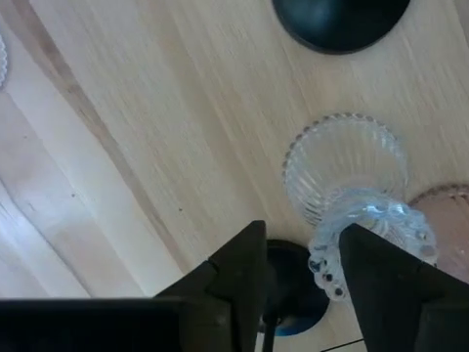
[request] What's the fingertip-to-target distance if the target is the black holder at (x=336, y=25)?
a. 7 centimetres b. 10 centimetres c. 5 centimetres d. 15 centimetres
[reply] b
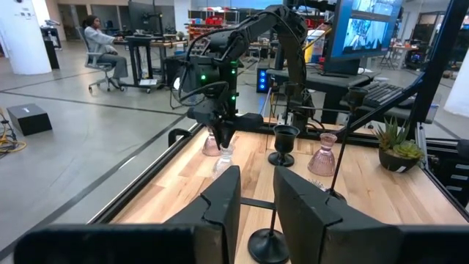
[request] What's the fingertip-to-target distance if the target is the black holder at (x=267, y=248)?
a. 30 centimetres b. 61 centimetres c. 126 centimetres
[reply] a
